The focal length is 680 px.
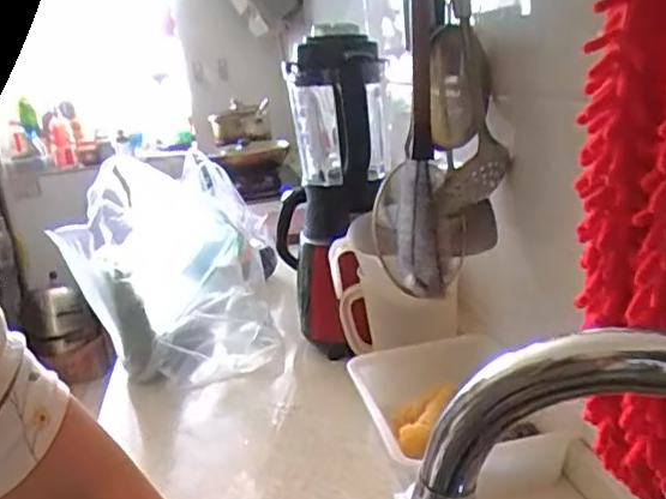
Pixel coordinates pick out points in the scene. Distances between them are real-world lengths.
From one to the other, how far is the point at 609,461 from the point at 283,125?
210.0cm

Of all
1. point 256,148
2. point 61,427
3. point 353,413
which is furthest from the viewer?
point 256,148

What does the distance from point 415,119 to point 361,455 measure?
38.4cm

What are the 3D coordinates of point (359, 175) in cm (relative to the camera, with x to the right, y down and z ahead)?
(3.7, -10.3, 94.6)

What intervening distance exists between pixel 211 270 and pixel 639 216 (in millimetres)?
844

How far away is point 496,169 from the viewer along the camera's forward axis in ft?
2.328

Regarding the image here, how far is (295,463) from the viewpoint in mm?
795

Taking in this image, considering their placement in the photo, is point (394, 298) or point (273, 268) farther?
point (273, 268)

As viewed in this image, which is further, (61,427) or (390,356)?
(390,356)

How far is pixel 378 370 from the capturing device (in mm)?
856

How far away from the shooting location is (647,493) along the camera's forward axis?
17.45 inches

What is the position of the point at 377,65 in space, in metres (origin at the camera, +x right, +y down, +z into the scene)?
(0.062, -0.259, 0.953)

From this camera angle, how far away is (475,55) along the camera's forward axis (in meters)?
0.688

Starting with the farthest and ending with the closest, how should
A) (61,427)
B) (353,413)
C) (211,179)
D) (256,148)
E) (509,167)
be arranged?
(256,148) > (211,179) > (353,413) > (509,167) > (61,427)

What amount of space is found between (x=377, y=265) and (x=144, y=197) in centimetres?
48.6

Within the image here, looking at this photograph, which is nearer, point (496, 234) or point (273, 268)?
point (496, 234)

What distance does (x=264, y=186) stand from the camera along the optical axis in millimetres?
2364

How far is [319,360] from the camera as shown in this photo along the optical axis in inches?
40.54

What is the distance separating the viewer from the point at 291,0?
2.171 metres

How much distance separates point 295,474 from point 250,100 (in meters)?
1.916

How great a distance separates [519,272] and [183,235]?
0.566 meters

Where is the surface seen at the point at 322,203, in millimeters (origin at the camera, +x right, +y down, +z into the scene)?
(-16, -69, 1016)

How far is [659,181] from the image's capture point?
1.039ft
